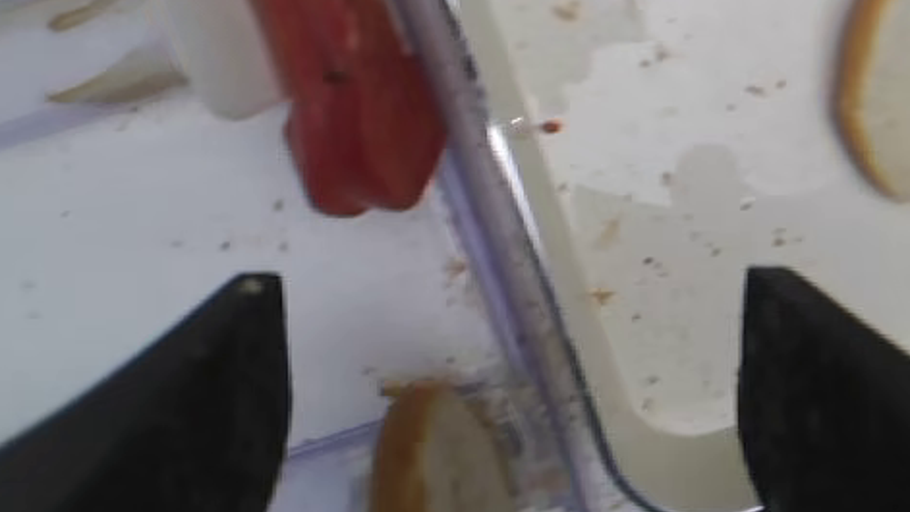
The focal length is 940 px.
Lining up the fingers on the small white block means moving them 5.7 cm to the left and 1.7 cm up.
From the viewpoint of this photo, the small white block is 18.5 cm away.
